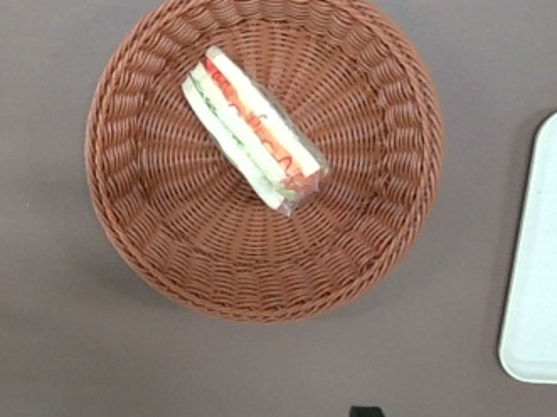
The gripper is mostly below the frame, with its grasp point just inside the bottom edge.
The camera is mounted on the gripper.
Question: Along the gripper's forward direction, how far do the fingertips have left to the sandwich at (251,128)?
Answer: 341 mm

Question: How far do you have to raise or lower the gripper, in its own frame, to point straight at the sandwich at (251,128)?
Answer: Up: 56 mm

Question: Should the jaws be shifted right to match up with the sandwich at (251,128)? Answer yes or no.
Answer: Yes

